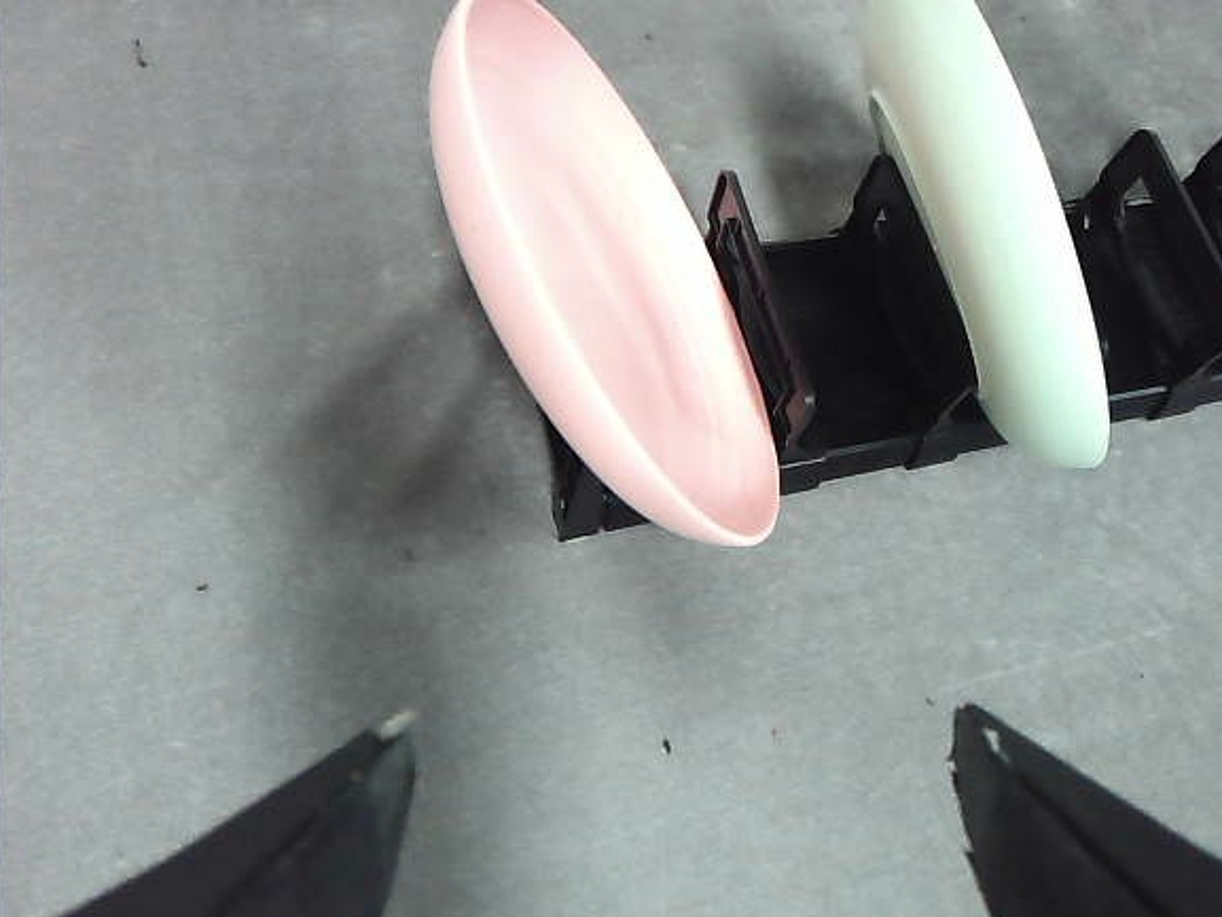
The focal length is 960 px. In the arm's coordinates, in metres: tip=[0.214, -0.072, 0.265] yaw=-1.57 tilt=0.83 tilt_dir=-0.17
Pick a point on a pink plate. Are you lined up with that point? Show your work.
Pink plate: pixel (581, 248)
Spot straight below the gripper: (565, 894)
Gap right in the image ≈ -0.011 m
Gap up in the image ≈ 0.189 m
Image right, in the arm's axes = (cos(yaw), sin(yaw)) = (cos(-1.57), sin(-1.57)) = (0.001, -1.000)
Image up, in the arm's axes = (-sin(yaw), cos(yaw)) = (1.000, 0.001)
Move = gap right × image right + gap up × image up = -0.011 × (0.001, -1.000) + 0.189 × (1.000, 0.001) = (0.189, 0.011) m
New position = tip + move = (0.214, -0.072) + (0.189, 0.011) = (0.403, -0.061) m
Distance to move = √(0.189² + 0.011²) = 0.189 m
Lined up (within 0.02 m)? 0.189 ≥ 0.02, so no
